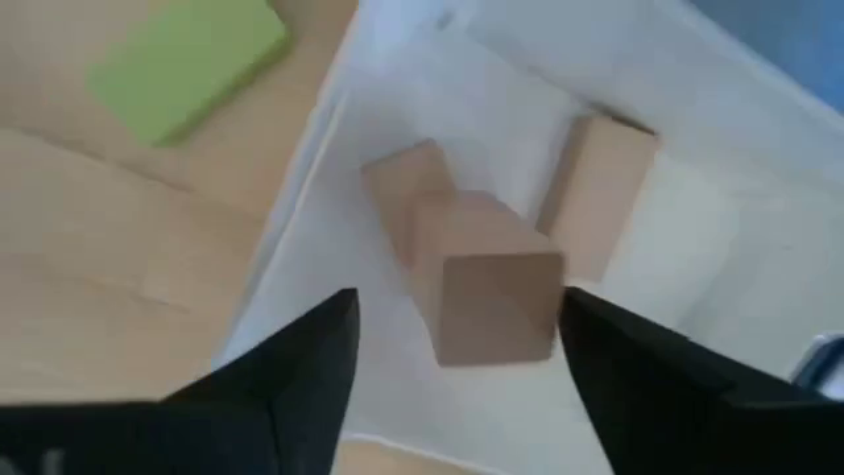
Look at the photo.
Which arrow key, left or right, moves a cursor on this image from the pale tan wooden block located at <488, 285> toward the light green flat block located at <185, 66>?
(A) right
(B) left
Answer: B
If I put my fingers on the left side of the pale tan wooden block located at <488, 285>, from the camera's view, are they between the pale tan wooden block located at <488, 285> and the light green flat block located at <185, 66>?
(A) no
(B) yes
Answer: B
